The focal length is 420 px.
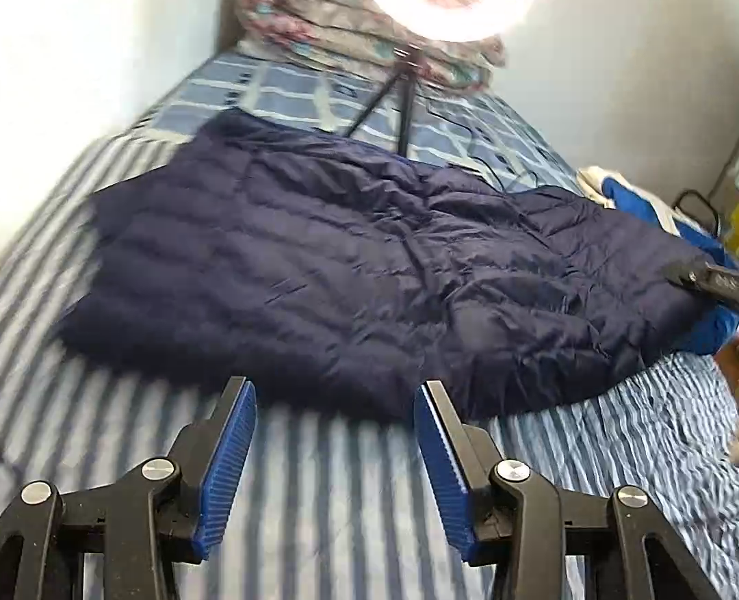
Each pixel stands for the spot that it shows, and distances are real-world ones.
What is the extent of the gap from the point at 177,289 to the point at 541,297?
0.335 meters

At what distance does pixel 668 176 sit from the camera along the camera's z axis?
1.669m

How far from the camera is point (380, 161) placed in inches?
19.24

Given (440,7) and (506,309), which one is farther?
(440,7)

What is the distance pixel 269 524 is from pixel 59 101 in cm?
44.1

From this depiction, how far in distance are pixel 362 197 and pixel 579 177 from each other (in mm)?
427

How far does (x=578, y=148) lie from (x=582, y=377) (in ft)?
5.382

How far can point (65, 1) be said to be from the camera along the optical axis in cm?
24.3

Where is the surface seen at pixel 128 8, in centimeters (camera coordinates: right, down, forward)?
(-30.8, -38.4, 38.3)

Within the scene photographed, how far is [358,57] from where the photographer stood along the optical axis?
987 mm

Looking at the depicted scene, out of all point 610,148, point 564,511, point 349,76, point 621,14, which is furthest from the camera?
point 610,148

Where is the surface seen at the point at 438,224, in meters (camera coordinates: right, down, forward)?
(0.082, -0.088, 0.481)

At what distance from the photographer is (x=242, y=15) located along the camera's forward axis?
0.852 metres

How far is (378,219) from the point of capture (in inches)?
17.95

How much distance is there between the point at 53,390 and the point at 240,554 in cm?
16.1

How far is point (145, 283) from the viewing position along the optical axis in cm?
26.6

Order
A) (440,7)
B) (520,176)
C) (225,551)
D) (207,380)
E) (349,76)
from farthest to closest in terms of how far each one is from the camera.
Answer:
(349,76)
(520,176)
(440,7)
(207,380)
(225,551)

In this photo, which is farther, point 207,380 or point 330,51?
point 330,51

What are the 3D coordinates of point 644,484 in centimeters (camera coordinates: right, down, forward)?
(27.5, 18.2, 31.9)

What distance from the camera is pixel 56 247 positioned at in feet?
0.965

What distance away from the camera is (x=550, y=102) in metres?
1.478

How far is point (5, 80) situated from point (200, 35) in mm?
704
